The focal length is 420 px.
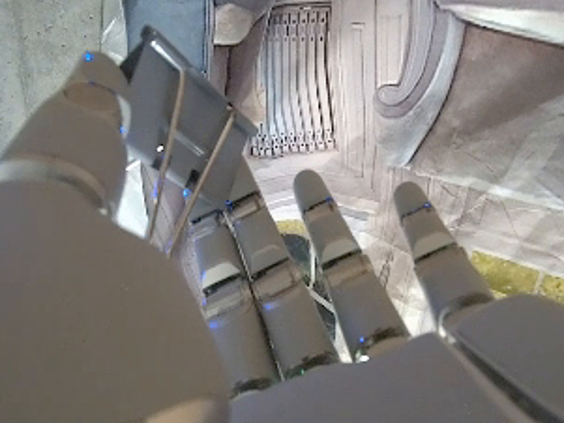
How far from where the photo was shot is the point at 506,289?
475 mm

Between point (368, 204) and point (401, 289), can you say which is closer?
point (401, 289)

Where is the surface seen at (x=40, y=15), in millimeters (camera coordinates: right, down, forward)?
(-373, -272, 686)

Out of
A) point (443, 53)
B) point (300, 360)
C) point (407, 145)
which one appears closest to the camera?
point (300, 360)

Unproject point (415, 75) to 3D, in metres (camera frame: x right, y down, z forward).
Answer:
(0.163, -0.149, 0.534)

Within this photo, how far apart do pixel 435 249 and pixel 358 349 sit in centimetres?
4.8

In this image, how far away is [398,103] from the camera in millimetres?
562

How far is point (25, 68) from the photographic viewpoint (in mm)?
686

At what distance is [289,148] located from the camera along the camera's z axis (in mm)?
636

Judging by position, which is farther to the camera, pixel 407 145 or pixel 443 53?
pixel 407 145

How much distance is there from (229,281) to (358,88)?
46.3 cm

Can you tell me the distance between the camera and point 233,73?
718mm

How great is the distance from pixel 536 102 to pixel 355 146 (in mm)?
227

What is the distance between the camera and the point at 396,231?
58.7 cm

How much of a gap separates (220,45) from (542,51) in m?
0.475

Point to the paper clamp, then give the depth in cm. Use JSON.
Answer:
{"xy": [171, 102], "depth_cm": 13.9}

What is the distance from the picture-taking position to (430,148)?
54.1 centimetres

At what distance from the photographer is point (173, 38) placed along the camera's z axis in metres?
0.732
